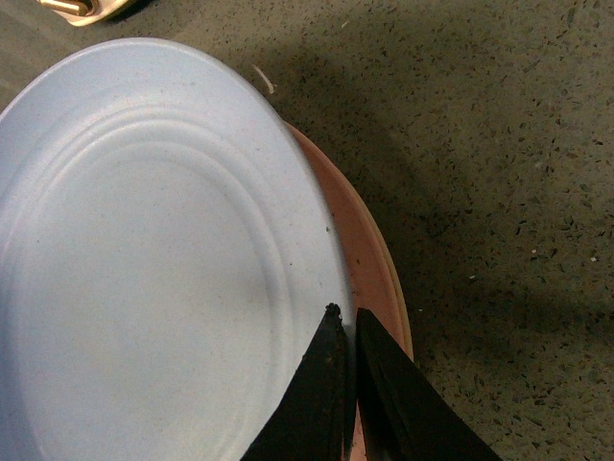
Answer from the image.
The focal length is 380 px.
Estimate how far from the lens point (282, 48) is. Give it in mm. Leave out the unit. 202
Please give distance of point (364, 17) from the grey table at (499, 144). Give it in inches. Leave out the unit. 4
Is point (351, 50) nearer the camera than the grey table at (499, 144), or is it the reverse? grey table at (499, 144)
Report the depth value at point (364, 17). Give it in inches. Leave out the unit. 7
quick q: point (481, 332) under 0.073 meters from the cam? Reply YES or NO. NO
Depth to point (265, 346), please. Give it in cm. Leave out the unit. 13
